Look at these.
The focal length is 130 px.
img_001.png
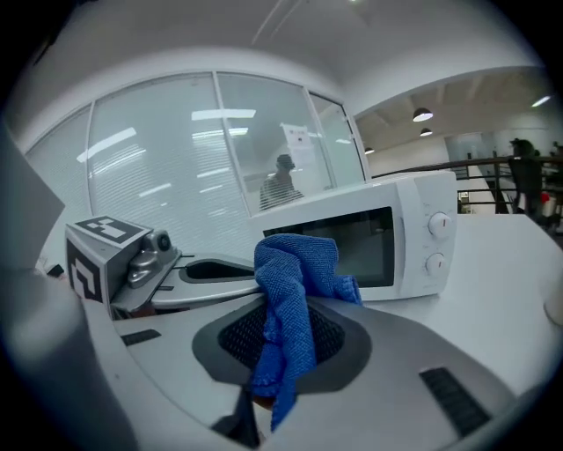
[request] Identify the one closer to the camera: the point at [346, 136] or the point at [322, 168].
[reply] the point at [322, 168]
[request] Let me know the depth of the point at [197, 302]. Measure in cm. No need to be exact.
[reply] 8 cm
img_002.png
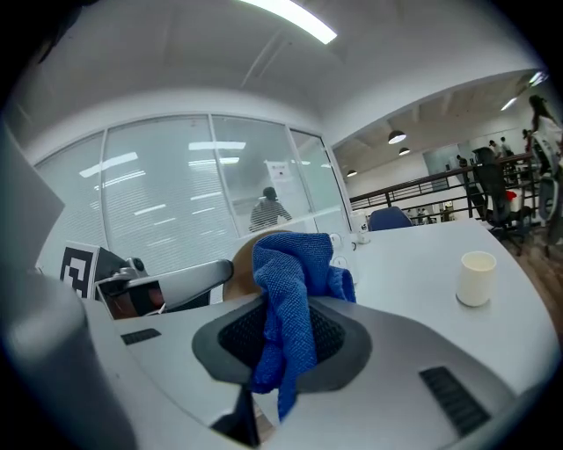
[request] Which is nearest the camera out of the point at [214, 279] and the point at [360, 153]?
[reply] the point at [214, 279]
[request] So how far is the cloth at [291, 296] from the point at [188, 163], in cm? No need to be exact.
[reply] 132 cm
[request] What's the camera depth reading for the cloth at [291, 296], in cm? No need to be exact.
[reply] 8 cm
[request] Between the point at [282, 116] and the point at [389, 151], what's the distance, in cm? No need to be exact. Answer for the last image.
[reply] 334 cm
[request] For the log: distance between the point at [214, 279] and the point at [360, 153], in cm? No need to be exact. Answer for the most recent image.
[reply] 457 cm
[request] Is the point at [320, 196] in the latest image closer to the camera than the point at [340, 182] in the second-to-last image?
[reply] no
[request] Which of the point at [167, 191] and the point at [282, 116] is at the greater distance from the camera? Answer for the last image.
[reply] the point at [282, 116]
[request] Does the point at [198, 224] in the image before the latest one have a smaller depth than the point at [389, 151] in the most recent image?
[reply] yes
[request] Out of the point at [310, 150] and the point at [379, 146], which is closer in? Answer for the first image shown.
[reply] the point at [310, 150]
